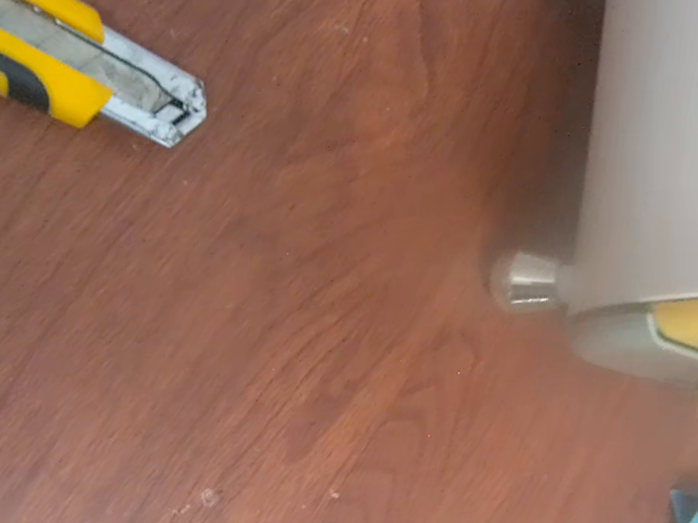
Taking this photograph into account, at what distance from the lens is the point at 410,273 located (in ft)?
0.81

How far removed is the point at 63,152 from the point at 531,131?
0.18 m

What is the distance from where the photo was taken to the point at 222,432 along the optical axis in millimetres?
209

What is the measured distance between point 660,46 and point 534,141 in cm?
9.3

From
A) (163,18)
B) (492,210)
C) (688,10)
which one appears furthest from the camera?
(492,210)

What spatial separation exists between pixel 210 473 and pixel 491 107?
0.553 ft

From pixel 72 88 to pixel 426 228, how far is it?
4.97 inches

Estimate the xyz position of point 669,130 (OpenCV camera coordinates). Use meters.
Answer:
(0.088, -0.033, 0.179)

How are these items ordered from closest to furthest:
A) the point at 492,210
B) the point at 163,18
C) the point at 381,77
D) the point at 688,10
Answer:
the point at 688,10 → the point at 163,18 → the point at 381,77 → the point at 492,210

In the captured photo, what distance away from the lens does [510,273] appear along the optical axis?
0.831 feet

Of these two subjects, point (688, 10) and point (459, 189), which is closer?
point (688, 10)

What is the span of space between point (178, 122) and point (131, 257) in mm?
38

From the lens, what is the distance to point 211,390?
0.681 feet

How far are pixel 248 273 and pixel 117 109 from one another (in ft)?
0.19

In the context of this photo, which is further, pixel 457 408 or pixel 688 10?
pixel 457 408

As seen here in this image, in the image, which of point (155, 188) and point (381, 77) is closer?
point (155, 188)

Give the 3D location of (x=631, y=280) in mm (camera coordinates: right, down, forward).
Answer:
(80, 6, 181)

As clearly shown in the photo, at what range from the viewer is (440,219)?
0.26 m

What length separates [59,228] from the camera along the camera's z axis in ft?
0.62

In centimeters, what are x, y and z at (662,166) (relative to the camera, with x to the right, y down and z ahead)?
(8.7, -2.4, 17.9)

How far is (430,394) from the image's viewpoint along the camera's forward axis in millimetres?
250

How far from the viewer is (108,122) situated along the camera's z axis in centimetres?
19.6

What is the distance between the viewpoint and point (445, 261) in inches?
10.11
